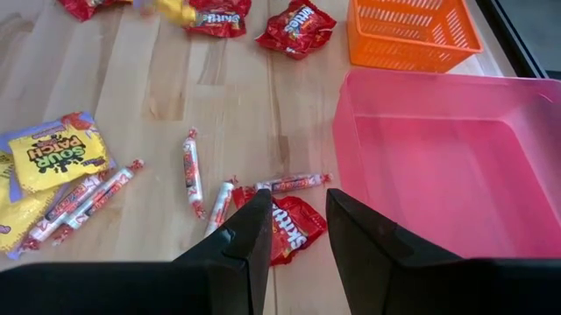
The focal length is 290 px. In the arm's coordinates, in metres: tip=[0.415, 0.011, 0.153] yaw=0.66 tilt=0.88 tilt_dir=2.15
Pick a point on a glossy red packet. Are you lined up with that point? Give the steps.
Glossy red packet: at (299, 223)
Going straight down, the gripper lands at: (273, 266)
Error right in the image ≈ 0.021 m
Error up in the image ≈ 0.033 m
Image right, in the arm's axes = (cos(yaw), sin(yaw)) = (cos(0.66), sin(0.66)) = (0.790, 0.613)
Image up, in the arm's axes = (-sin(yaw), cos(yaw)) = (-0.613, 0.790)
Move = error right · image right + error up · image up = 0.021 · (0.790, 0.613) + 0.033 · (-0.613, 0.790) = (-0.004, 0.039) m
New position = tip + move = (0.415, 0.011) + (-0.004, 0.039) = (0.411, 0.050) m
Length of the move = √((-0.004)² + 0.039²) = 0.039 m
Lined up (within 0.02 m)? 0.039 ≥ 0.02, so no
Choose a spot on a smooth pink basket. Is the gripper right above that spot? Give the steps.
Smooth pink basket: at (447, 136)
Going straight down, the gripper lands at: (273, 266)
Error right in the image ≈ 0.204 m
Error up in the image ≈ 0.148 m
Image right, in the arm's axes = (cos(yaw), sin(yaw)) = (cos(0.66), sin(0.66)) = (0.790, 0.613)
Image up, in the arm's axes = (-sin(yaw), cos(yaw)) = (-0.613, 0.790)
Move = error right · image right + error up · image up = 0.204 · (0.790, 0.613) + 0.148 · (-0.613, 0.790) = (0.070, 0.242) m
New position = tip + move = (0.415, 0.011) + (0.070, 0.242) = (0.485, 0.253) m
Length of the move = √(0.070² + 0.242²) = 0.252 m
Lined up (within 0.02 m)? 0.252 ≥ 0.02, so no
